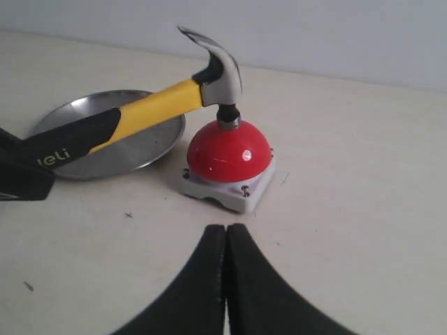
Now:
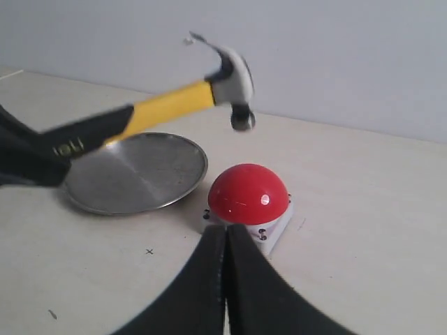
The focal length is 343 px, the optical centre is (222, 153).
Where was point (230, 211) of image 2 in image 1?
[210, 169]
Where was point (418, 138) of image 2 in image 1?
[400, 85]
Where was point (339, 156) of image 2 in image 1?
[320, 107]
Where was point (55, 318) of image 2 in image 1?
[31, 289]
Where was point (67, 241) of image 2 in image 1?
[38, 209]
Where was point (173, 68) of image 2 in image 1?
[142, 17]
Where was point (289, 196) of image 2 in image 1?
[271, 150]
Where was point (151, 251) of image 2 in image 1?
[130, 215]
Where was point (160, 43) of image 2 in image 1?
out of view
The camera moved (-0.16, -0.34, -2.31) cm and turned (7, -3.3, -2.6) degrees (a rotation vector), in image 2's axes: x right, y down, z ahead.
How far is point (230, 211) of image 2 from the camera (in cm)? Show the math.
Same point in image 1: (210, 169)
Lens distortion: small
With the camera's turn undone = (210, 169) rotated by (-7, 3.3, 2.6) degrees = (228, 211)
Disparity in x = 228 - 230 = -2 px, too small to triangulate
Depth: about 36.8 cm
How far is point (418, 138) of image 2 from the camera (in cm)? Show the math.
Same point in image 1: (400, 85)
Lens distortion: small
With the camera's turn undone = (400, 85) rotated by (-7, 3.3, 2.6) degrees = (425, 135)
Disparity in x = 425 - 418 = 7 px, too small to triangulate
Depth: about 58.4 cm
